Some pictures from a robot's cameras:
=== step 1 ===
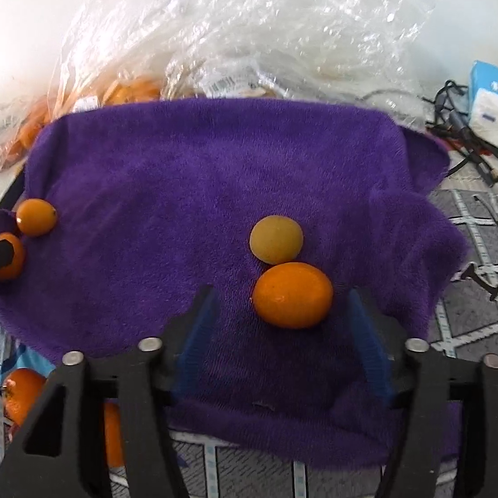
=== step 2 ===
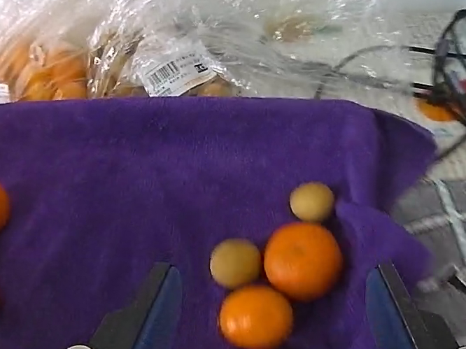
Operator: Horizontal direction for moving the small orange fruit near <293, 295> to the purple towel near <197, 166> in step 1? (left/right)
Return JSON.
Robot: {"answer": "left"}
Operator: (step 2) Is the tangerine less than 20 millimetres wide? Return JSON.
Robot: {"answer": false}
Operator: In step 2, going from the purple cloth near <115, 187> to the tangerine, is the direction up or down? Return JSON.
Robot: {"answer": "down"}
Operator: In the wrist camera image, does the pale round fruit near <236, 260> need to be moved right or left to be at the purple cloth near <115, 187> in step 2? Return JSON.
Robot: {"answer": "left"}
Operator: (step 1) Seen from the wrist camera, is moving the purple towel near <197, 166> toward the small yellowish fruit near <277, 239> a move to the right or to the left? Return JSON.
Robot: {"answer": "right"}
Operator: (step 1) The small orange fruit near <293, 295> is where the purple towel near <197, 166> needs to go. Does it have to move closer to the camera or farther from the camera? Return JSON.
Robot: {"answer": "closer"}
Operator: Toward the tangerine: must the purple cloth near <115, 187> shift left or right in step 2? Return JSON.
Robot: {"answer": "right"}
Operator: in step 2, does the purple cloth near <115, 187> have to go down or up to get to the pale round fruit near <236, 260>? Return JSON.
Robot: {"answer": "down"}
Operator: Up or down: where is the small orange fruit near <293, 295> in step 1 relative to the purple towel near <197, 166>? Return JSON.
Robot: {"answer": "down"}
